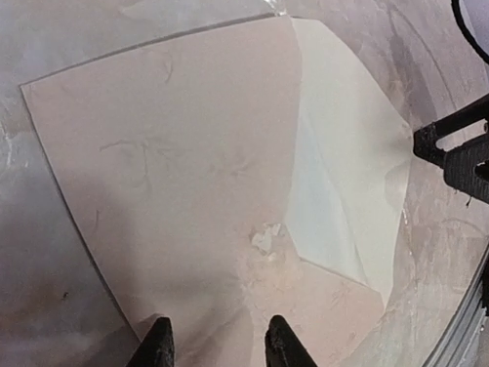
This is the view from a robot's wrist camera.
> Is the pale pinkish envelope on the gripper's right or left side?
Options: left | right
left
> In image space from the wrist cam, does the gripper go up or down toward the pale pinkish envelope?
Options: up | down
up
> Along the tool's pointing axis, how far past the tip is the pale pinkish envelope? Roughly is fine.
4 cm
